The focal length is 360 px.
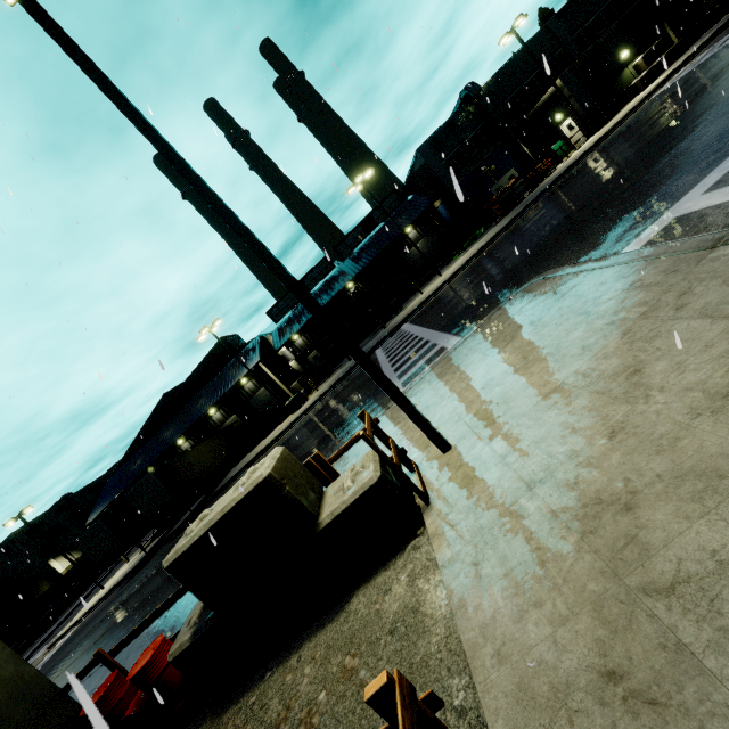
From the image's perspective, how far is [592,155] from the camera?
21.7 metres

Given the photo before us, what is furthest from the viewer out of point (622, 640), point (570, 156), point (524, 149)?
point (524, 149)

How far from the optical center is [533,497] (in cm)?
355

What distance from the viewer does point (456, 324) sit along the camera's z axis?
523 inches

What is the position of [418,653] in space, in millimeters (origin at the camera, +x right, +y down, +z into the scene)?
(491, 2621, 3309)

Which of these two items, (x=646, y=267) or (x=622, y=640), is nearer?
(x=622, y=640)

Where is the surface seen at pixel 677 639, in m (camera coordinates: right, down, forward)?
(1.70, 1.50, 1.98)

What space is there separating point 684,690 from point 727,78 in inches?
736

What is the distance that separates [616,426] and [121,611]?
77.3 feet

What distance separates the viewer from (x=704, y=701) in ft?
5.71

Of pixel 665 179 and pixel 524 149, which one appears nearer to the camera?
pixel 665 179

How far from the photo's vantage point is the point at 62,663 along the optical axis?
741 inches

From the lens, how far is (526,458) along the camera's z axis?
4082 millimetres

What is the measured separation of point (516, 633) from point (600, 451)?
175cm

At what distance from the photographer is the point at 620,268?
6156 millimetres

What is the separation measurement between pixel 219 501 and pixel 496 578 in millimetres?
3983

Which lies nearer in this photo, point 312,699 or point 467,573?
point 467,573

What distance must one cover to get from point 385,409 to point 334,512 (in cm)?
542

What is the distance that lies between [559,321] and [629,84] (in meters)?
33.7

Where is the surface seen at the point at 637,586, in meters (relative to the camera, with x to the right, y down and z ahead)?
(1.74, 1.41, 2.32)

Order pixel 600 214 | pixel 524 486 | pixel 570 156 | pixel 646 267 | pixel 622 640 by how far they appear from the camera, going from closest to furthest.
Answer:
1. pixel 622 640
2. pixel 524 486
3. pixel 646 267
4. pixel 600 214
5. pixel 570 156

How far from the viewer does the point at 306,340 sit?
45125 mm

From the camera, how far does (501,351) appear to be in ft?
23.5
